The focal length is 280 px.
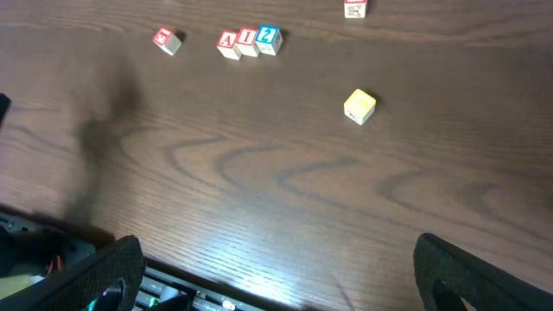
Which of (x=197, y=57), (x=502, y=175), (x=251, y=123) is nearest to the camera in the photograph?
(x=502, y=175)

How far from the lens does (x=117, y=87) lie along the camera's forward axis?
52.0 cm

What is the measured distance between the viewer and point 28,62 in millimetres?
609

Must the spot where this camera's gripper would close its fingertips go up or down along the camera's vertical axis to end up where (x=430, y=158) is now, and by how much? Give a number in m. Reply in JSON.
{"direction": "up", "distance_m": 0.029}

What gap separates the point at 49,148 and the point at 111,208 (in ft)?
0.670

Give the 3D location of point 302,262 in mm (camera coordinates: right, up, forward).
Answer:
(37, -139, 359)

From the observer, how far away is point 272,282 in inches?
14.29

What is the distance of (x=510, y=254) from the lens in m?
0.303

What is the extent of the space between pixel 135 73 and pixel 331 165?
0.397 metres

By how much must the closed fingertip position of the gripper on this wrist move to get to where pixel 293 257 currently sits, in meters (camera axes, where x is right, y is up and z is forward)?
(0.026, -0.100, 0.269)

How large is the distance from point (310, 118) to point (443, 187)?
189 millimetres

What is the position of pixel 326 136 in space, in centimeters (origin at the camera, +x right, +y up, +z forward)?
(7.3, 2.4, 39.0)

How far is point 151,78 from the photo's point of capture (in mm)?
503

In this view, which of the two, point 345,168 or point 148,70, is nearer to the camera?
point 345,168

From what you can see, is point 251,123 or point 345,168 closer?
point 345,168

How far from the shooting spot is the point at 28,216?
1.653ft

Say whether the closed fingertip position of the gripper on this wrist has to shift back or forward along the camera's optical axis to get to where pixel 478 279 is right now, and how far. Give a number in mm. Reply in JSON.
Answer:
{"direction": "back", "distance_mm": 29}

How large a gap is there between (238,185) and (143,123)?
21.3cm

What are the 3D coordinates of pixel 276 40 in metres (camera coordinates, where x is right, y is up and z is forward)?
(0.003, 0.174, 0.426)

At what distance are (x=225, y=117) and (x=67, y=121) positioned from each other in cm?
33.3

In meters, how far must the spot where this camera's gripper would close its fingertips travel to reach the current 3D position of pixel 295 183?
0.293

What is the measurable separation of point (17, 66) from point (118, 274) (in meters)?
0.781

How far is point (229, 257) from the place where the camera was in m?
0.386

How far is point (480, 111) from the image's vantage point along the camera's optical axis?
34.4cm

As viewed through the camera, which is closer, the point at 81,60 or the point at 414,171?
the point at 414,171

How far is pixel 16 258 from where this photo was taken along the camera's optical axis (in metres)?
0.373

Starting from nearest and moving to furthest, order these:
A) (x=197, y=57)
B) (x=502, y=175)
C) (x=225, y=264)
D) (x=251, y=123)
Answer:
(x=502, y=175) → (x=225, y=264) → (x=251, y=123) → (x=197, y=57)
